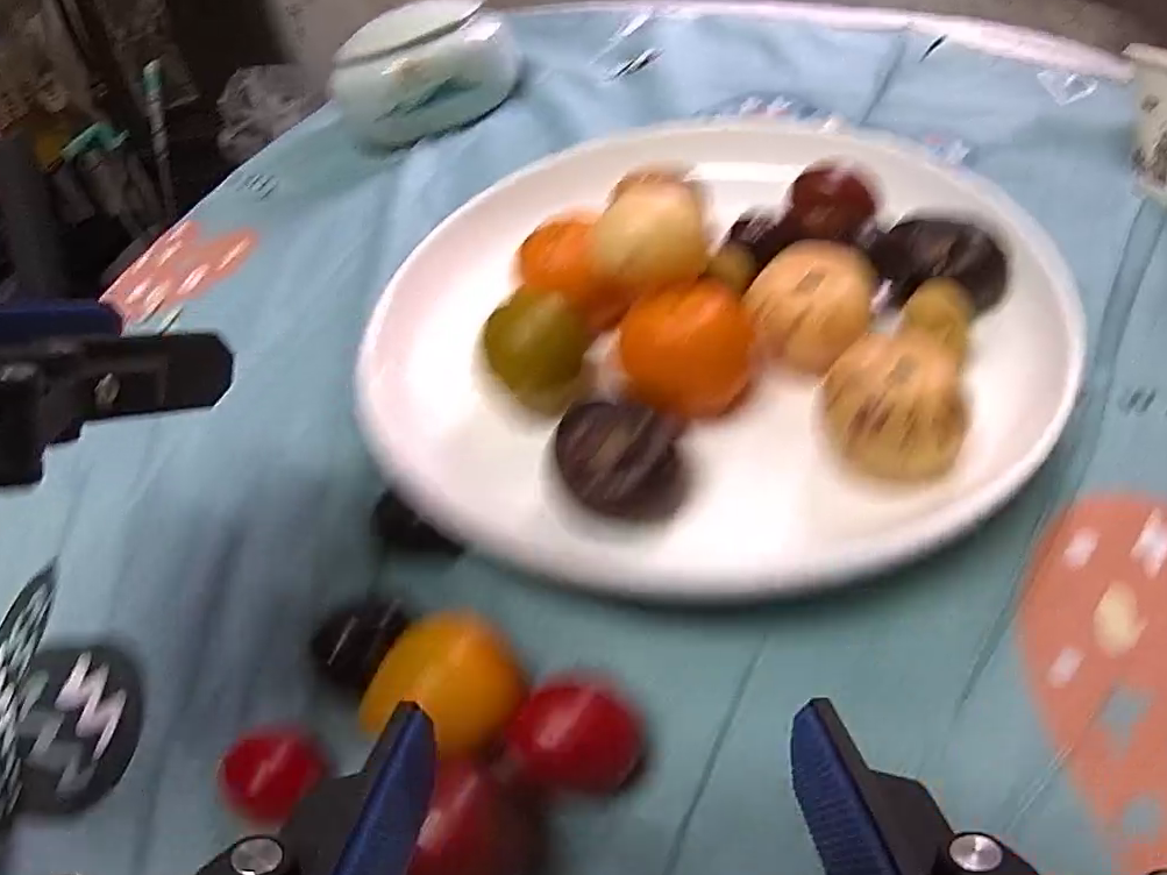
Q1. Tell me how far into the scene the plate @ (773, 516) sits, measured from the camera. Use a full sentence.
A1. Relative to the camera, the plate @ (773, 516) sits at a depth of 8.1 in.

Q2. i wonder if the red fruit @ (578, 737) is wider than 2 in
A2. no

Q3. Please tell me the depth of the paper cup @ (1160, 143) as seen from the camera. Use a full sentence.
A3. The estimated depth of the paper cup @ (1160, 143) from the camera is 10.0 in.

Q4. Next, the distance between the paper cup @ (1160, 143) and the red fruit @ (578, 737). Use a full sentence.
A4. The distance separating the paper cup @ (1160, 143) and the red fruit @ (578, 737) is roughly 15.8 in.

